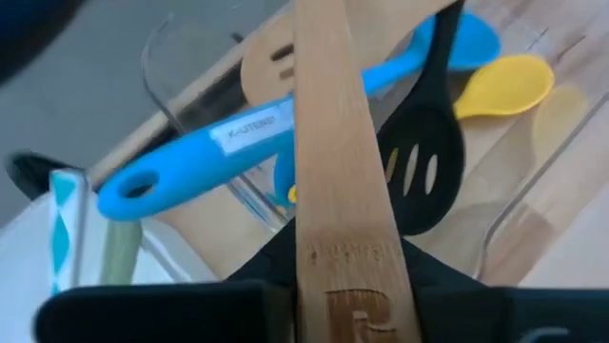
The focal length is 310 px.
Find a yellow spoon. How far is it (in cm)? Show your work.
Pixel: (503, 86)
Edge pixels: (464, 89), (554, 82)
Size in pixels = √((554 − 464)² + (89 − 82)²) = 90 px
Actual size ≈ 5.9 cm
Depth = focal length × actual size ÷ size in pixels = 310 × 5.9 ÷ 90 = 20.3 cm
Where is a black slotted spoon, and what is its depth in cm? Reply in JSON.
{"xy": [424, 163], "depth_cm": 18.2}
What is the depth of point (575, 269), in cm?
19.8
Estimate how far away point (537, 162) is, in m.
0.216
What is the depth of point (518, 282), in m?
0.199
